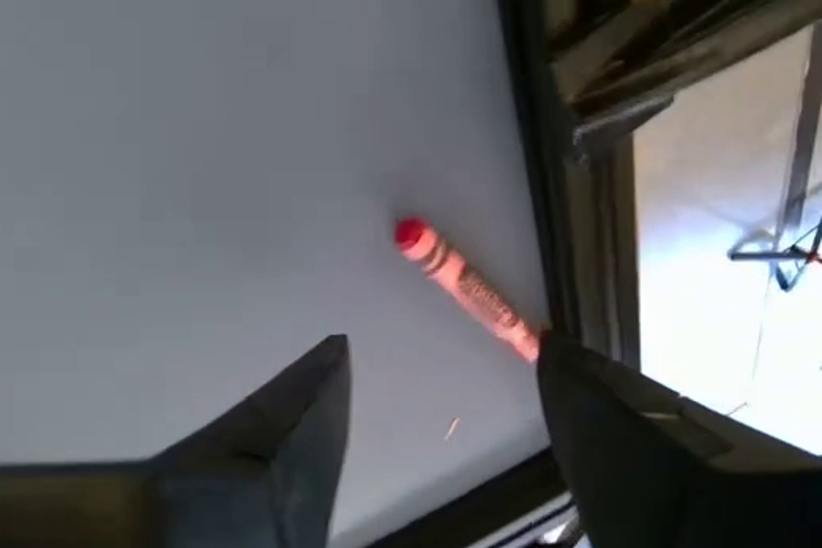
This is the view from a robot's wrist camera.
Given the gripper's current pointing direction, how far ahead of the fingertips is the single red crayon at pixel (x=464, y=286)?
36 mm along the approach axis.
